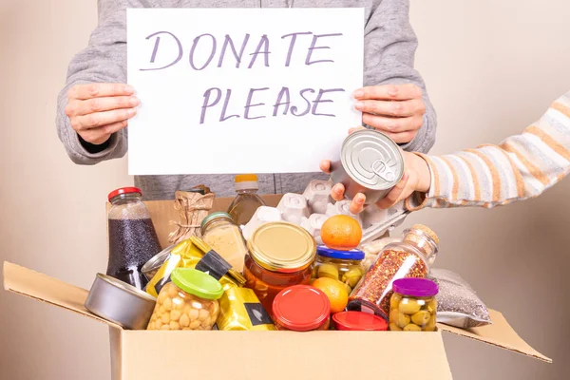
[request] The metal tin can at (368,165) is how far from the spot at pixel (188,80) (cm)?
[reply] 25.2 cm.
[request] How far into the scene is the tall glass jar at (130,237), counting from the camera (cm)?
[reply] 114.8 cm.
[request] From where the camera stands, is the plastic wrapped food item at (194,260) or the egg carton closer?
[reply] The plastic wrapped food item.
[request] Depth reading at the metal tin can at (368,165) (cm)?
[reply] 111.6 cm.
[request] Need depth of the spot at pixel (380,284) from the camera. [cm]
[reply] 105.0 cm.
[request] Say the depth of the spot at pixel (285,14). [cm]
[reply] 117.3 cm.
